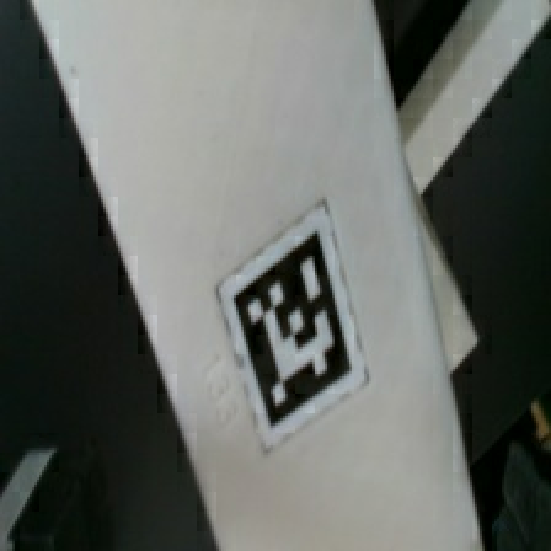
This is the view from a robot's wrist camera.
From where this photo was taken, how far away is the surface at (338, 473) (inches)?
Its depth is about 3.5 inches.
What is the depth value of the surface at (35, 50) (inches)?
About 9.2 inches.
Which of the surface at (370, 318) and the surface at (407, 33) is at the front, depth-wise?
Looks like the surface at (370, 318).
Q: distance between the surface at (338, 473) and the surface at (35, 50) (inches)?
It comes to 9.4 inches.
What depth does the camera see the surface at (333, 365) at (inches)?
3.3 inches from the camera.
